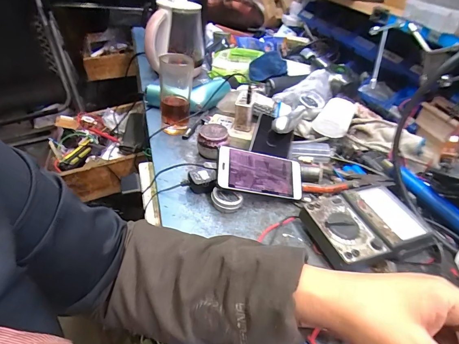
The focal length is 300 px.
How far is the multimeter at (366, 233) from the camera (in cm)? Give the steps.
Edges: (299, 212), (433, 241)
True size across the view ~ 20.7 cm
Size in pixels = sqrt((433 - 299)**2 + (241 - 212)**2) = 137 px
Depth = focal length * true size / size in pixels = 300 * 20.7 / 137 = 45.3 cm
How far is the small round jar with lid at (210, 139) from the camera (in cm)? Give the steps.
Edges: (212, 123), (212, 160)
True size across the view ~ 7.2 cm
Size in pixels = 160 - 123 = 37 px
Depth = focal length * true size / size in pixels = 300 * 7.2 / 37 = 58.4 cm
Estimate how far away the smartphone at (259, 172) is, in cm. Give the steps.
Edges: (217, 165), (301, 182)
True size across the view ~ 14.6 cm
Size in pixels = sqrt((301 - 217)**2 + (182 - 165)**2) = 86 px
Depth = focal length * true size / size in pixels = 300 * 14.6 / 86 = 50.9 cm
